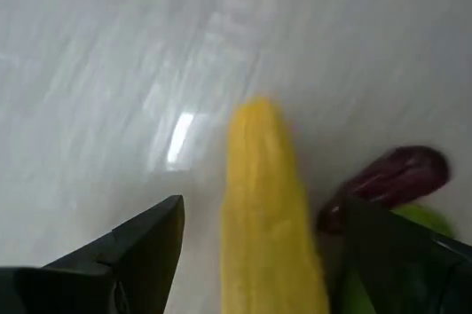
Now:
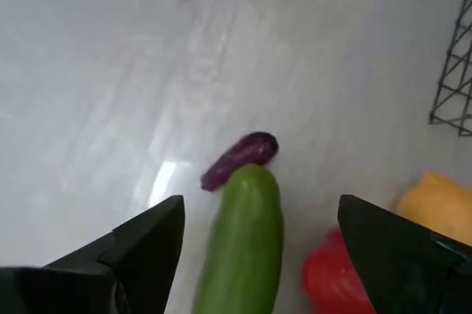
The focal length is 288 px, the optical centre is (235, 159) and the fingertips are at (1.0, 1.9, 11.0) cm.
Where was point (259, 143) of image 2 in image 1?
[427, 166]
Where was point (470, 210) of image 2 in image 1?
out of view
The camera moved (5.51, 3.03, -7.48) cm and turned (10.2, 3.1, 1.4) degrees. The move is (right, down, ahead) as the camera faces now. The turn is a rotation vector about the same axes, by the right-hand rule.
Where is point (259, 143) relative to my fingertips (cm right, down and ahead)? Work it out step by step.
In image 1: (427, 166)
Lens distortion: small
With the camera's turn undone = (427, 166) rotated by (-10.2, -3.1, -1.4) degrees = (409, 212)
Parallax in x = 409 − 259 = 150 px
Pixels from centre = 409 − 235 = 174 px
Depth = (focal length × move right − pixels from centre × move ahead) / parallax = (288 × 5.51 − 174 × (-7.48)) / 150 = (1586.88 − (-1301.52)) / 150 = 2888.4 / 150 = 19.3 cm
Right of the camera = (x − centre x) × depth / focal length = (259 − 235) × 19.3 / 288 = 1.6 cm
Down from the camera = (y − centre y) × depth / focal length = (143 − 159) × 19.3 / 288 = -1.1 cm
Offset = (right, down, depth) − fingertips = (1.6, -1.1, 19.3) − (1.0, 1.9, 11.0) = (0.6, -3.0, 8.3) cm
Would closing now pinch that exact spot? no
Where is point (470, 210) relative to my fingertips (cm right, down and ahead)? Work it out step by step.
In image 1: out of view, so can't triangulate
Depth by eye ≈ 16.3 cm
Right of the camera ≈ 13.5 cm
Down from the camera ≈ 2.9 cm
Offset = (right, down, depth) − fingertips = (13.5, 2.9, 16.3) − (1.0, 1.9, 11.0) = (12.5, 1.0, 5.3) cm
Would closing now pinch that exact spot? no
